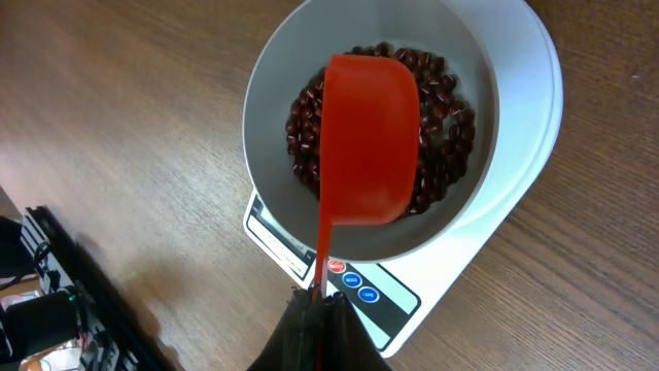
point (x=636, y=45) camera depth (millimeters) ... 158
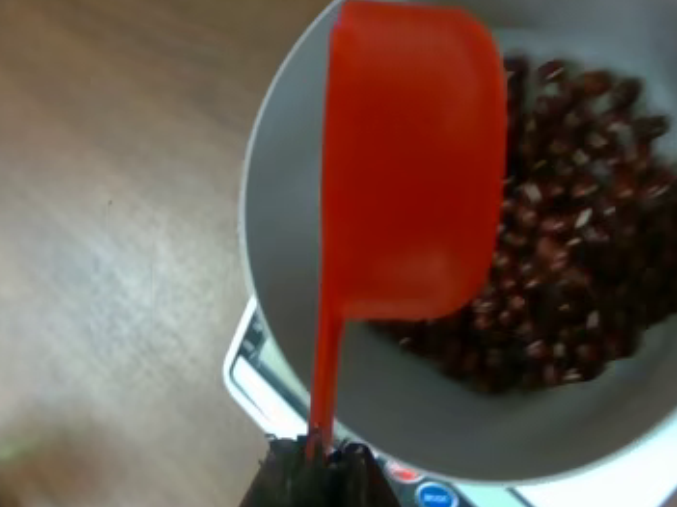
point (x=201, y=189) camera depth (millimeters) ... 298
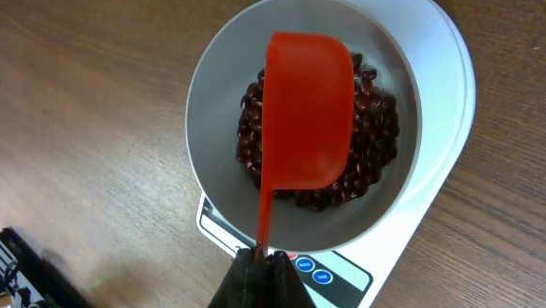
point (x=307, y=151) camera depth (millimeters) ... 96
